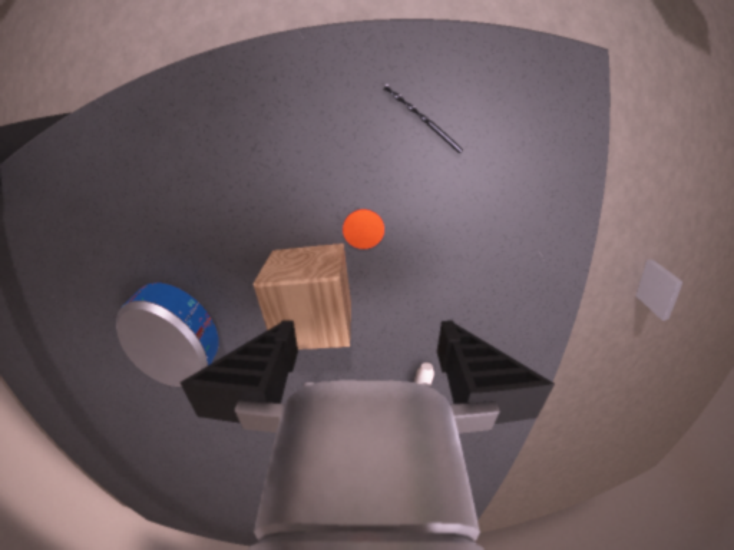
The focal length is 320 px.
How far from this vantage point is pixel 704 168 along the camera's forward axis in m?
0.900

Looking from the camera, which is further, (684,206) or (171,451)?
(684,206)

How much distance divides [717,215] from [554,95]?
2.174 meters

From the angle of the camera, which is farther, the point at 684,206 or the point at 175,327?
the point at 684,206

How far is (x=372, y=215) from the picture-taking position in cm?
18.8

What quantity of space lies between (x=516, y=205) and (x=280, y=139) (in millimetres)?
153

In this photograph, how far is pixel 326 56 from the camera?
5.69 inches

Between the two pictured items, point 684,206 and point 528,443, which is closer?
point 684,206

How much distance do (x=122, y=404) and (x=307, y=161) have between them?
0.375 metres

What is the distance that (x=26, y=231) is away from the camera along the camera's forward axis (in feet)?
0.588

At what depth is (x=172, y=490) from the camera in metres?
0.420

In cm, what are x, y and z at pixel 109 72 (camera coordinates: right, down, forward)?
(-97.2, -76.6, 73.2)

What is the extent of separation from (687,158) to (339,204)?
1.808 meters

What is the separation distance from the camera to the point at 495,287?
21.6 cm

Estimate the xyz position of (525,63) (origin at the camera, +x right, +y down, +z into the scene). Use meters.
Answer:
(0.095, -0.127, 0.143)

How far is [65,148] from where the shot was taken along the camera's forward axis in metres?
0.151

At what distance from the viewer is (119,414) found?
0.302 m
